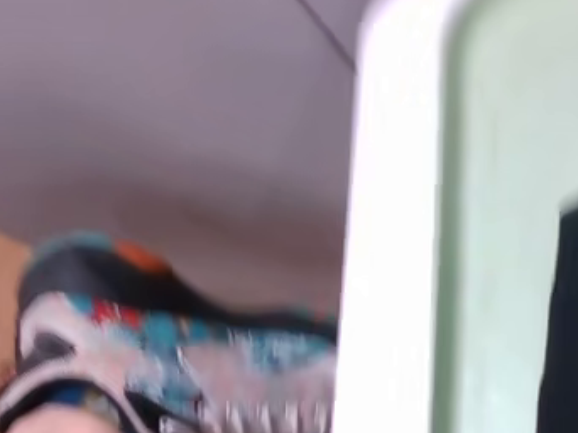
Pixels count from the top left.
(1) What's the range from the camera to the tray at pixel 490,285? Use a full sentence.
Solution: Relative to the camera, the tray at pixel 490,285 sits at a depth of 33.4 centimeters.
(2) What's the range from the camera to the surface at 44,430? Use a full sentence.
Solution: Relative to the camera, the surface at 44,430 sits at a depth of 64.9 centimeters.
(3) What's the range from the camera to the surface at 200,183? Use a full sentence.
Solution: Relative to the camera, the surface at 200,183 sits at a depth of 67.5 centimeters.
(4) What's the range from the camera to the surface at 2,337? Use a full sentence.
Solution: Relative to the camera, the surface at 2,337 sits at a depth of 140.2 centimeters.
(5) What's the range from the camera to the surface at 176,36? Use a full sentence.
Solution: Relative to the camera, the surface at 176,36 sits at a depth of 51.4 centimeters.
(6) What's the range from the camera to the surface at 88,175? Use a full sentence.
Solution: Relative to the camera, the surface at 88,175 sits at a depth of 68.2 centimeters.
